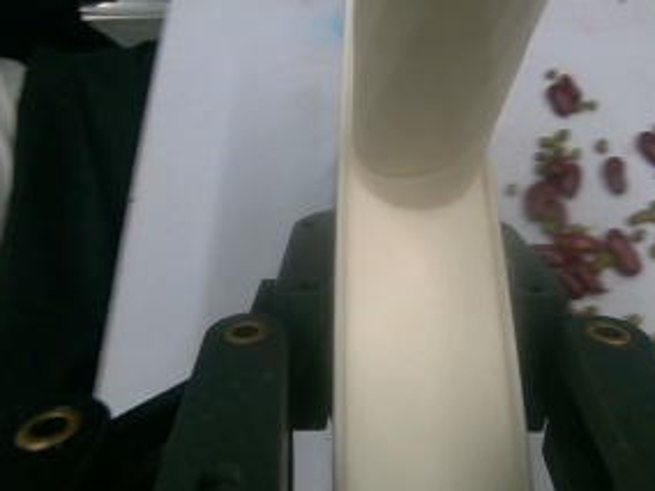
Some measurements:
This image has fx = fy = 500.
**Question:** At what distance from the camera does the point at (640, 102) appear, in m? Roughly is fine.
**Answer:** 0.20 m

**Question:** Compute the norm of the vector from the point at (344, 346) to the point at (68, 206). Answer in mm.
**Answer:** 222 mm

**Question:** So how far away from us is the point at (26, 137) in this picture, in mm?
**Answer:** 271 mm

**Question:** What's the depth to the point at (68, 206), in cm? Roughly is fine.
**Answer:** 25 cm

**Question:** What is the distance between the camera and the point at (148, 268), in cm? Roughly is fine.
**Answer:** 18 cm

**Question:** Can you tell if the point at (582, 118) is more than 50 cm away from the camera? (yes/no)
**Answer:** no

